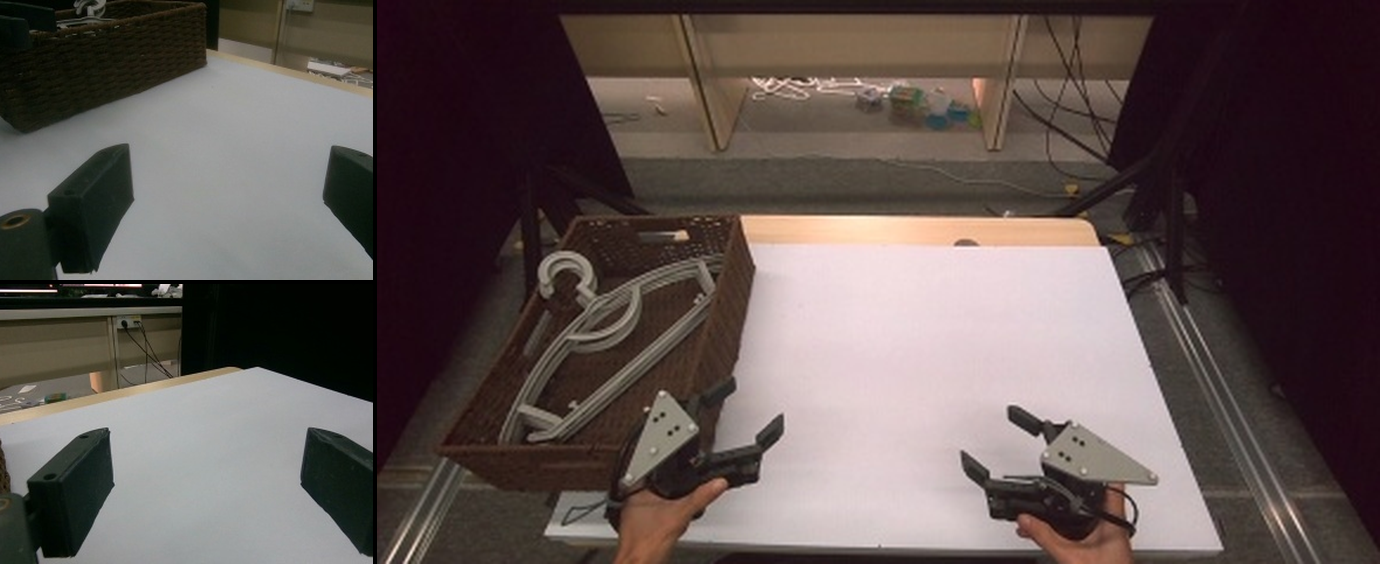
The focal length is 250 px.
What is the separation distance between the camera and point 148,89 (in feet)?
1.549

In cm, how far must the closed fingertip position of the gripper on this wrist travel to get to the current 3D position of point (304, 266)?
13.9

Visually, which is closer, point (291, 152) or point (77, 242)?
point (77, 242)

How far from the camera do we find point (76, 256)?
0.235 feet

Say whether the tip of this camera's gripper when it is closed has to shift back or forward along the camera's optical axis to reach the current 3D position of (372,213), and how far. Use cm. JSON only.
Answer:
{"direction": "back", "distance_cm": 3.8}

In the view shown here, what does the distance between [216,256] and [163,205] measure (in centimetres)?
7.1

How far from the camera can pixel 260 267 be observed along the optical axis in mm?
190

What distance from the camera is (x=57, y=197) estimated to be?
67mm

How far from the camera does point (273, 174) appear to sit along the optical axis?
272 millimetres

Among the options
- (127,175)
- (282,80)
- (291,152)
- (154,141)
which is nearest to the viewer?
(127,175)

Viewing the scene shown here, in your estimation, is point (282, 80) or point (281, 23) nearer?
point (282, 80)

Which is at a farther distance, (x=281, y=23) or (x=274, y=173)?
(x=281, y=23)

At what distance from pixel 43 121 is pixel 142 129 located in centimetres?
14.1

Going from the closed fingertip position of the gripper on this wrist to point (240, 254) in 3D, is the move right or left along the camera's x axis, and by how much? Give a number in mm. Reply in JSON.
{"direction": "right", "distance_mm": 27}

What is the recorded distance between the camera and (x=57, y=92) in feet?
1.214

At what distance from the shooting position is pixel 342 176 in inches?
3.39

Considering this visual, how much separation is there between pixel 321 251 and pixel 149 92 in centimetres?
36.2

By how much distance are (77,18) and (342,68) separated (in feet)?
7.816

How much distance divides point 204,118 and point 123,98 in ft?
0.512

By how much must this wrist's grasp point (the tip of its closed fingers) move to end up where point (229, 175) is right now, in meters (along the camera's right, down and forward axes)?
(0.030, 0.032, 0.163)

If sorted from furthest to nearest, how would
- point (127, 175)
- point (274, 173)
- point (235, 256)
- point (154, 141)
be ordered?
point (154, 141)
point (274, 173)
point (235, 256)
point (127, 175)

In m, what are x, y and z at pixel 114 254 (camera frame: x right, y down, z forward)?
(-0.058, 0.093, 0.209)

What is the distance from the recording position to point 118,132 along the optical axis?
0.358 m

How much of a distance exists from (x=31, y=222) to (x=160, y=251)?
16.3 cm

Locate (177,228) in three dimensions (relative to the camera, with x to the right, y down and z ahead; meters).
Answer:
(-0.007, 0.078, 0.226)

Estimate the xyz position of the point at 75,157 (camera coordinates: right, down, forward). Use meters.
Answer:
(-0.134, 0.022, 0.317)

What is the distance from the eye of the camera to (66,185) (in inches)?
2.87
